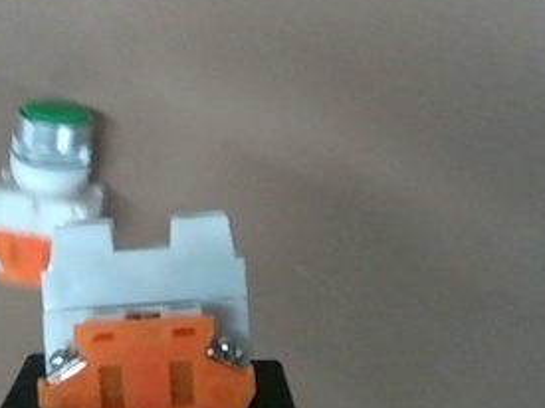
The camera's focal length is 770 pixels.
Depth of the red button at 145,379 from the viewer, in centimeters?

13.8 centimeters

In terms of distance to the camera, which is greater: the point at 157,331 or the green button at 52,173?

the green button at 52,173

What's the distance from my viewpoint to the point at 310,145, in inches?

11.2 inches

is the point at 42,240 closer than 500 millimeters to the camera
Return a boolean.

true

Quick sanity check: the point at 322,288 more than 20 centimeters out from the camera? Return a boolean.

true

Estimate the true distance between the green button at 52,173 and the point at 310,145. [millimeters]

93 millimeters

